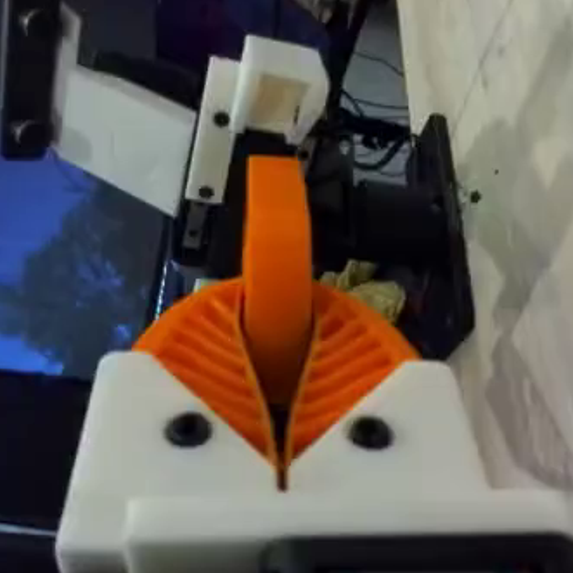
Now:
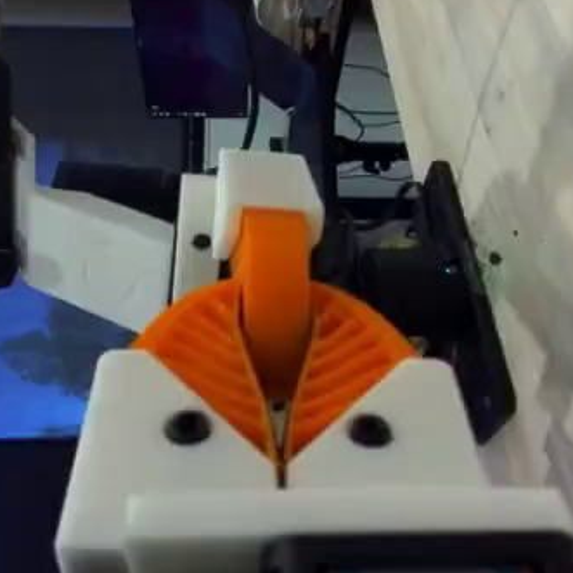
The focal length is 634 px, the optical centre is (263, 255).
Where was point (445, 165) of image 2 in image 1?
[442, 118]
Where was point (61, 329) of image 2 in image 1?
[40, 270]
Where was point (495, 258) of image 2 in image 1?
[475, 197]
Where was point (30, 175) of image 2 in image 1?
[72, 55]
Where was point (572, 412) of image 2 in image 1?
[519, 326]
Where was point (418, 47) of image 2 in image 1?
[432, 13]
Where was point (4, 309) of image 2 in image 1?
out of view
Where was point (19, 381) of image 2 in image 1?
out of view
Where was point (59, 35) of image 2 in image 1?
out of view
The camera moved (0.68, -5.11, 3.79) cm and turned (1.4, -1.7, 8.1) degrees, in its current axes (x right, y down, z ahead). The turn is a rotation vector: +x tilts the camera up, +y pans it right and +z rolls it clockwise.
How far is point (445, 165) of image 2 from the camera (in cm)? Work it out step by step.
Match in image 1: (442, 118)
Lens distortion: small
Without the rotation = (442, 118) rotated by (-1.4, 1.7, -8.1) degrees = (441, 108)
Shift in y = 108 − 165 = -57 px
Pixels from centre = 108 − 255 = -147 px
Depth = (focal length × move down − pixels from centre × move ahead) ÷ shift = (634 × (-5.11) − (-147) × 3.79) ÷ (-57) = (-3239.74 − (-557.13)) ÷ (-57) = -2682.61 ÷ (-57) = 47.1 cm
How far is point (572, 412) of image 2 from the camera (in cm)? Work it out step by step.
Match in image 1: (519, 326)
Lens distortion: small
Without the rotation = (519, 326) rotated by (-1.4, 1.7, -8.1) degrees = (550, 304)
Shift in y = 304 − 412 = -108 px
Pixels from centre = 304 − 255 = 49 px
Depth = (focal length × move down − pixels from centre × move ahead) ÷ shift = (634 × (-5.11) − 49 × 3.79) ÷ (-108) = (-3239.74 − 185.71) ÷ (-108) = -3425.45 ÷ (-108) = 31.7 cm
